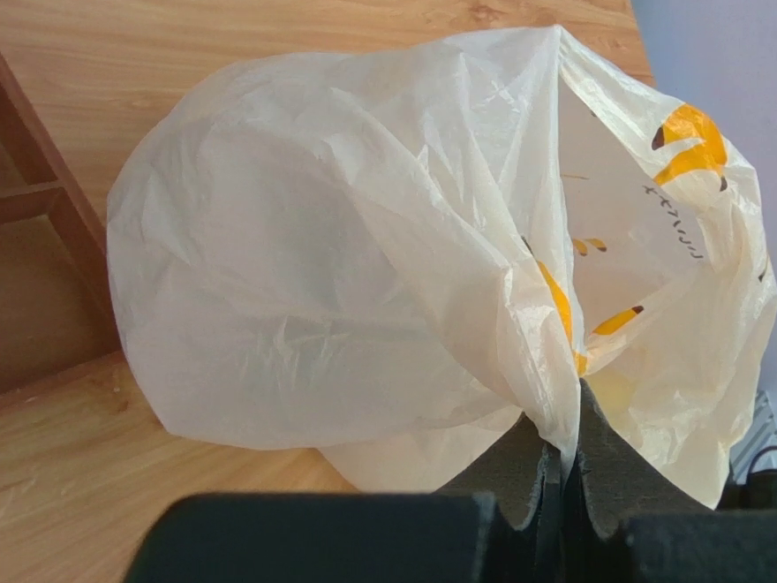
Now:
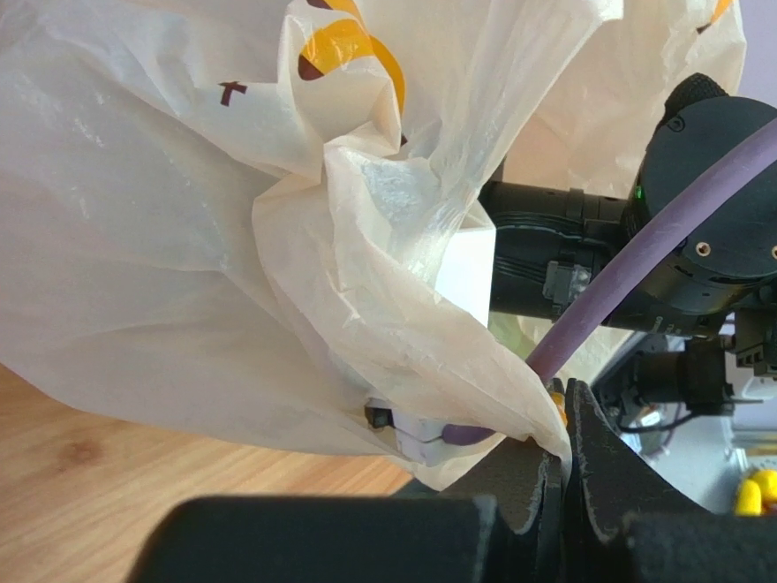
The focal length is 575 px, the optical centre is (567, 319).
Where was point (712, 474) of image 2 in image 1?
out of view
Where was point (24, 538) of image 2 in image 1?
out of view
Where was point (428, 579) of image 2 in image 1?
on the gripper
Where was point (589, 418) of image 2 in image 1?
on the gripper
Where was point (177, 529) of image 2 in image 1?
on the gripper
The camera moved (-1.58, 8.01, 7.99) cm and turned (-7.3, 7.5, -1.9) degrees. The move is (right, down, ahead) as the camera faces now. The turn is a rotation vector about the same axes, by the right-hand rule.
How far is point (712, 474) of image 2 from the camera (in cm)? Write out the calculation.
Same point in image 1: out of view, so can't triangulate
Depth by eye ≈ 90.2 cm
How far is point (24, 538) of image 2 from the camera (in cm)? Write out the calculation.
Same point in image 1: out of view, so can't triangulate
Depth by eye ≈ 23.6 cm
